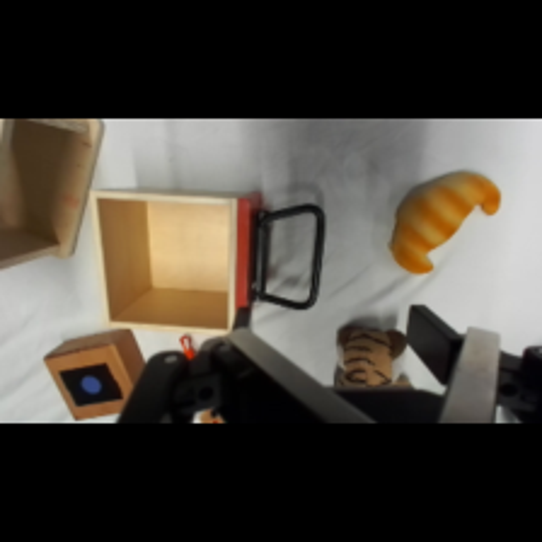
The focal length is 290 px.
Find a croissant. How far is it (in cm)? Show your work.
Pixel: (431, 214)
Endpoints: (415, 189), (454, 232)
Span in the image = √((454 − 415)² + (232 − 189)²) = 58 px
Physical span ≈ 5.3 cm
Depth = focal length × physical span / span in the image = 290 × 5.3 / 58 = 26.5 cm
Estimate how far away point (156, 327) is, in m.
0.260
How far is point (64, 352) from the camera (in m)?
0.327
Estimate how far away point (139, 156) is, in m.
0.297
